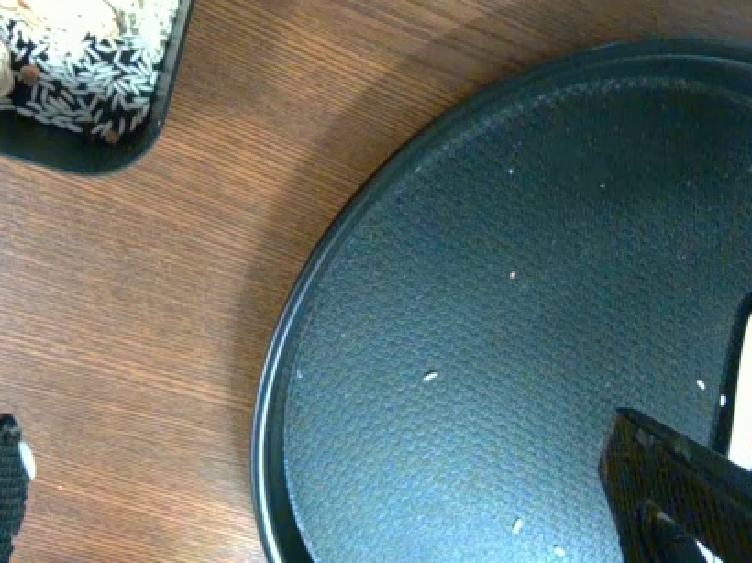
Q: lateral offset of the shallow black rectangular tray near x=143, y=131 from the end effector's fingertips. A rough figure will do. 69 millimetres left
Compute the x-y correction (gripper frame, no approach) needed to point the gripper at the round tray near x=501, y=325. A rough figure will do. 87 millimetres right; 91 millimetres down
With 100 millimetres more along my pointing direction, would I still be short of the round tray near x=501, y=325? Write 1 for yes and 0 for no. 1
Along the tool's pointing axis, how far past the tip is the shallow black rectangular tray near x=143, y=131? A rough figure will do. 159 millimetres
